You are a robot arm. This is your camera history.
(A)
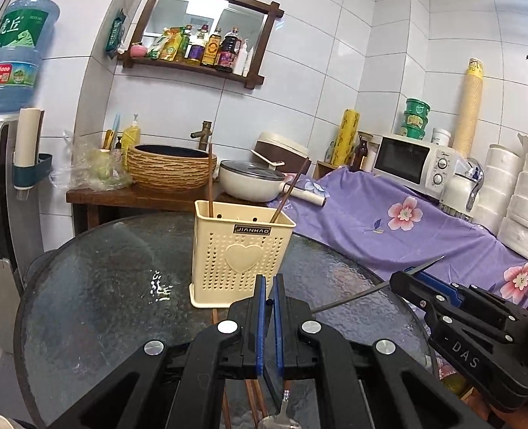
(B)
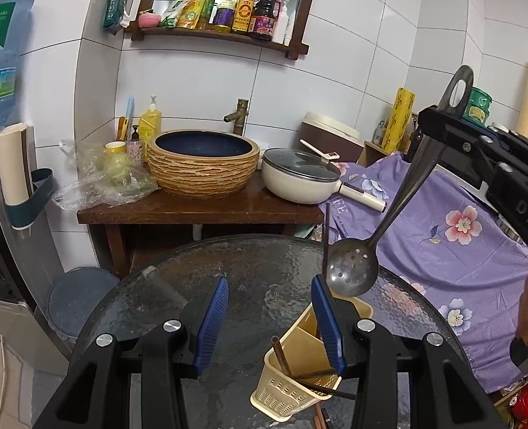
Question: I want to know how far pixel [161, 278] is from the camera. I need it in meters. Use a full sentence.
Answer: The camera depth at pixel [161, 278] is 0.436 m.

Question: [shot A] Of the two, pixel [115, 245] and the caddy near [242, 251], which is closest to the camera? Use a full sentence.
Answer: Of pixel [115, 245] and the caddy near [242, 251], the one in front from the camera's view is the caddy near [242, 251].

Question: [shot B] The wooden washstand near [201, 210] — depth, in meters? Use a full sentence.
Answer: The image puts the wooden washstand near [201, 210] at a depth of 0.677 m.

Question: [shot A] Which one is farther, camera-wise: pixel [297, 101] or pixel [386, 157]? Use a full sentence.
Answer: Of the pair pixel [297, 101] and pixel [386, 157], the one farther out is pixel [297, 101].

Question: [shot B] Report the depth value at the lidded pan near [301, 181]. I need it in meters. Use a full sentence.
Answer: The lidded pan near [301, 181] has a depth from the camera of 0.737 m.

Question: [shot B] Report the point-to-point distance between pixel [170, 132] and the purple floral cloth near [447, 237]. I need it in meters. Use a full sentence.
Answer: The Euclidean distance from pixel [170, 132] to the purple floral cloth near [447, 237] measures 1.150 m.

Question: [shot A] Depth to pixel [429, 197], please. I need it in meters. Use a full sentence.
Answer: The depth of pixel [429, 197] is 0.900 m.

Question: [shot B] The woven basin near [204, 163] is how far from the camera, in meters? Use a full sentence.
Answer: From where the picture was taken, the woven basin near [204, 163] is about 0.628 m away.

